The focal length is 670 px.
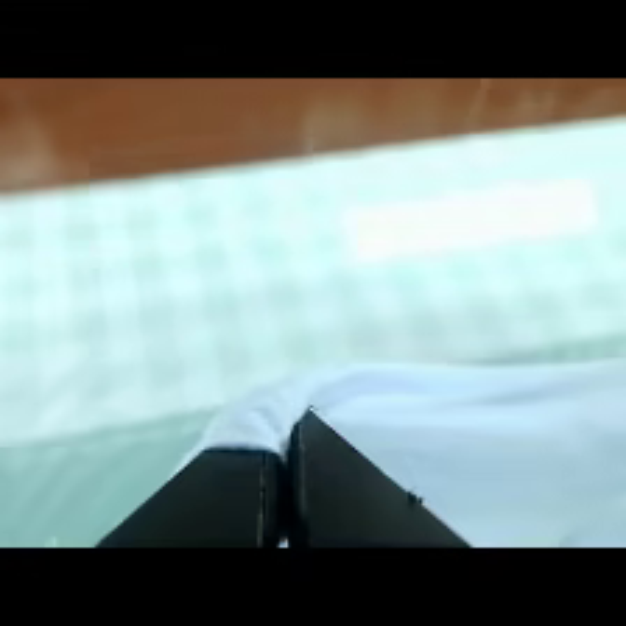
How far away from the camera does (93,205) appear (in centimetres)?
40.7
